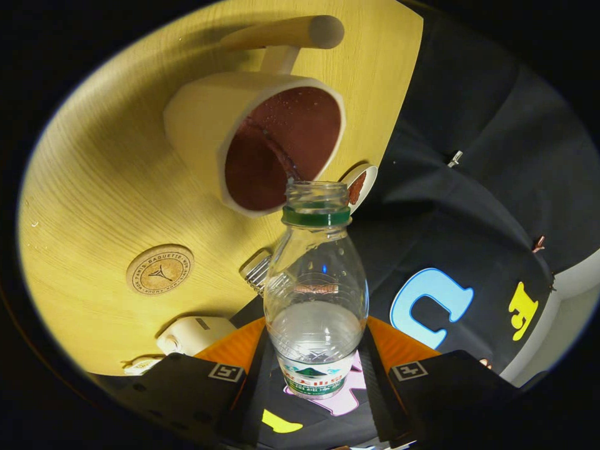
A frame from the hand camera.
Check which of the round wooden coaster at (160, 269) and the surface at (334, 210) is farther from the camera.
The round wooden coaster at (160, 269)

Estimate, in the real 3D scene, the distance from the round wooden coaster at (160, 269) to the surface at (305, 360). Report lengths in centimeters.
19.9 centimeters

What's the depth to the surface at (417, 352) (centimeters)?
7.0 centimeters

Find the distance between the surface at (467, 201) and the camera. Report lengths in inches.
28.5 inches

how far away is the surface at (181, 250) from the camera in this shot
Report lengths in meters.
0.211 meters

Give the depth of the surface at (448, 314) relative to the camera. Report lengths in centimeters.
51.1 centimeters

